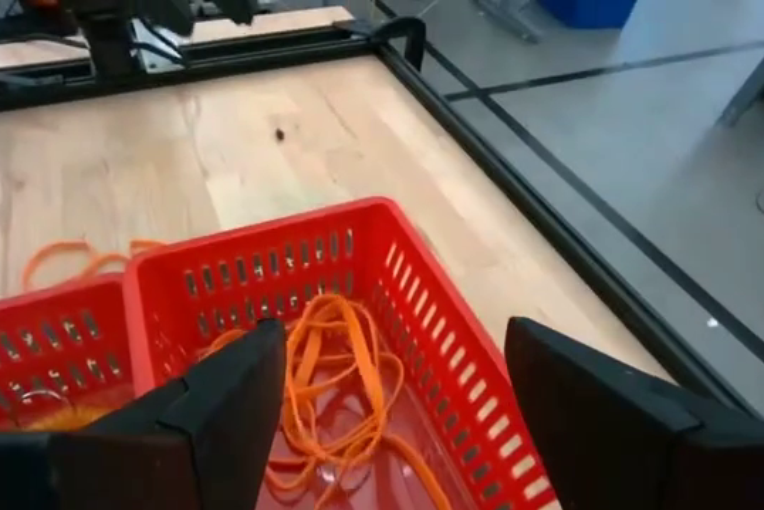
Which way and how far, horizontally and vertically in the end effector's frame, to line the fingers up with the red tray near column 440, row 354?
right 26 millimeters, down 45 millimeters
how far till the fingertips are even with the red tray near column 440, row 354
about 62 millimeters
